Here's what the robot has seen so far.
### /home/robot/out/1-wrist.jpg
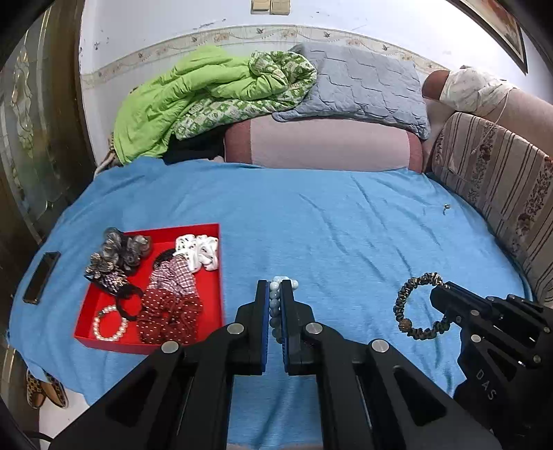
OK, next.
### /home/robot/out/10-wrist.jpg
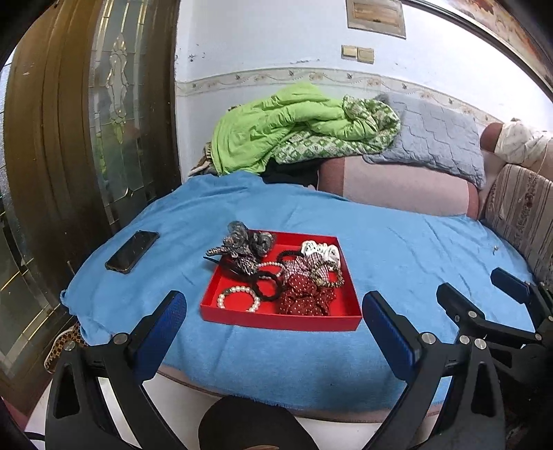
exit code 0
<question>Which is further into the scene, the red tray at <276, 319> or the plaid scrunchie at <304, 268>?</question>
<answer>The plaid scrunchie.</answer>
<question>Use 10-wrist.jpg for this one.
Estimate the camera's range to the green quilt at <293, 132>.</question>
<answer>846 mm.</answer>
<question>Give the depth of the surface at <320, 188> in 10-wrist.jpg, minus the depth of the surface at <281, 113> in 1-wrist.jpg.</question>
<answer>214 mm.</answer>
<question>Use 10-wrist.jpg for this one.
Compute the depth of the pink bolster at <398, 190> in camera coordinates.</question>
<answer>739 mm.</answer>
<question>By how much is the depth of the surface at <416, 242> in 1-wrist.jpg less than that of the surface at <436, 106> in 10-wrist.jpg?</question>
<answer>266 mm.</answer>
